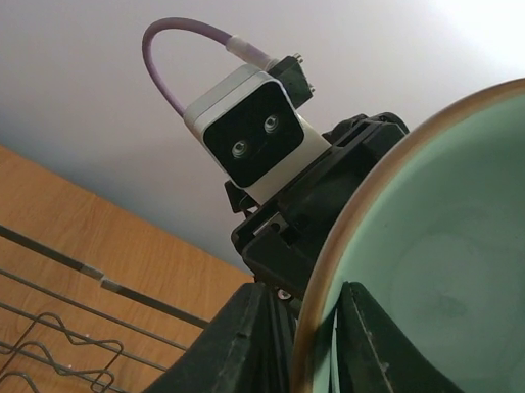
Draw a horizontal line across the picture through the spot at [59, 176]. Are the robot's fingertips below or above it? In the picture, the robot's fingertips are below the spot at [59, 176].
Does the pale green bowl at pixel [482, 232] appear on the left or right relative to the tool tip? Right for the pale green bowl.
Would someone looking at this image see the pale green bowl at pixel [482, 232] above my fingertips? Yes.
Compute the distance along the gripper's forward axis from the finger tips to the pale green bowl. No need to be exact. 4 centimetres from the fingertips.
